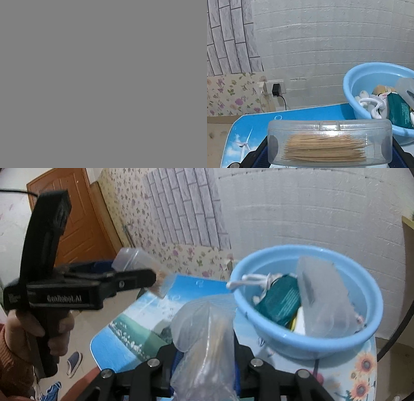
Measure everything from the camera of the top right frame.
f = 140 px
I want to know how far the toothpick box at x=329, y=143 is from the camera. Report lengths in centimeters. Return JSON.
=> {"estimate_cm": 8.7}
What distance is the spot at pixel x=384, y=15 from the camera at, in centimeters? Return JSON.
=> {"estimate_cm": 59.1}
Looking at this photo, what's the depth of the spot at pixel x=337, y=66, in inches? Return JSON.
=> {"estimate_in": 30.4}
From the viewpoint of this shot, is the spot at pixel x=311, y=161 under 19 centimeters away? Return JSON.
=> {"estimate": true}
